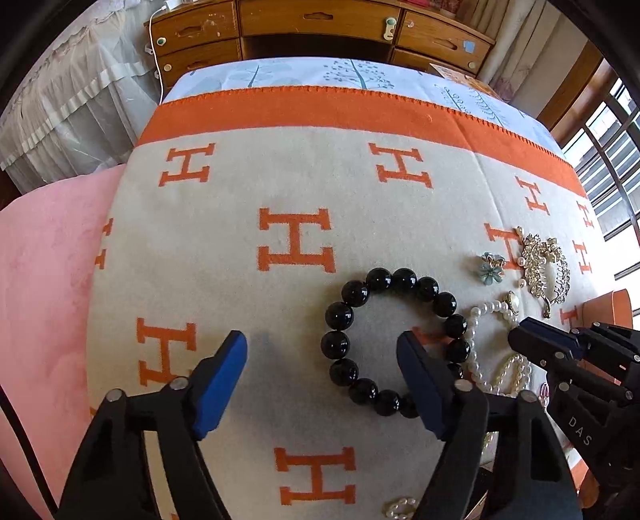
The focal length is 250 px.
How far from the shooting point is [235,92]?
7.91 inches

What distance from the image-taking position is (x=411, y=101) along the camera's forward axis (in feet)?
0.692

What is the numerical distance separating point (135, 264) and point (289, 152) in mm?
141

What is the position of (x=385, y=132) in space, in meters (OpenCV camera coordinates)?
(0.059, -0.123, 0.188)

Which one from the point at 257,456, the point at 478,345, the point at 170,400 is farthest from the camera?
the point at 478,345

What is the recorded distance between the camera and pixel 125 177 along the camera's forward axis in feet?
0.529

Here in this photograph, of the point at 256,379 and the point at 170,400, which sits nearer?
the point at 170,400

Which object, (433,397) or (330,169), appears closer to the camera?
(433,397)

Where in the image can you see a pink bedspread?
(40, 288)

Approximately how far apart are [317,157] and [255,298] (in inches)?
4.45

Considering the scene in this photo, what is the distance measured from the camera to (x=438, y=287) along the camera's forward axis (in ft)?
0.477

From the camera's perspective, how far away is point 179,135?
6.97 inches

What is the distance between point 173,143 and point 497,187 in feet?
1.008

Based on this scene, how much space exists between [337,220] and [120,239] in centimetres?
16.5

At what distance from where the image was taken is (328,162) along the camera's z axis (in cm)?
17.1

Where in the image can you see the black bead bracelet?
[394, 338]

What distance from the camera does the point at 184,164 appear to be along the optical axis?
16.6 cm

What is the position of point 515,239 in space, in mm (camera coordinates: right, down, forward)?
(173, -28, 163)

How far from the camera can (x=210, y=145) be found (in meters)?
0.173
